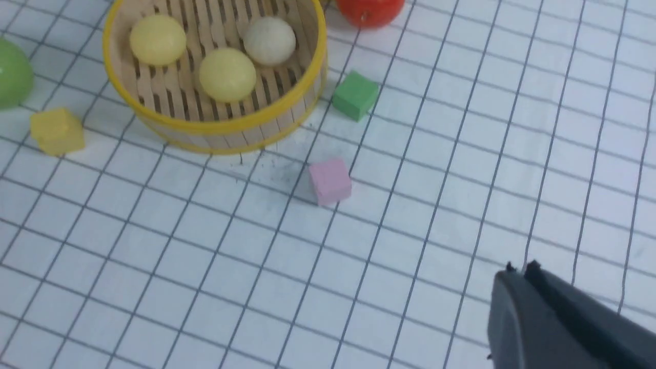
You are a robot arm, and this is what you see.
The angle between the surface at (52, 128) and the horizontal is 2°.
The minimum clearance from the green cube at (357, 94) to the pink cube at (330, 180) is 6.1 cm.
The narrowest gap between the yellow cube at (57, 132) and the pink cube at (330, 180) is 24.0 cm.
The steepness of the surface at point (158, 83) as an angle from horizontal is 3°.
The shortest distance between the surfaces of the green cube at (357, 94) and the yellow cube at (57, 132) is 26.0 cm.
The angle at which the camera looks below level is 70°.
